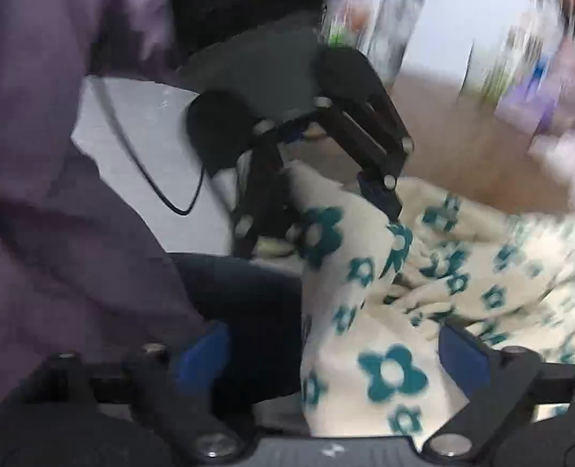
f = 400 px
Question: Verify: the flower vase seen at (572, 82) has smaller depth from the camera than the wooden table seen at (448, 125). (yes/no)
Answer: No.

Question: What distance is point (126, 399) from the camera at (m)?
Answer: Its depth is about 0.077 m.

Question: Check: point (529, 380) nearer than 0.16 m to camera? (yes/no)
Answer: Yes.

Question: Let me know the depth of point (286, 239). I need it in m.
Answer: 0.244 m or so.

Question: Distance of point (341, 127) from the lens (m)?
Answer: About 0.253 m from the camera.

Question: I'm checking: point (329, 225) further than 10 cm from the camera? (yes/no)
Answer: Yes.

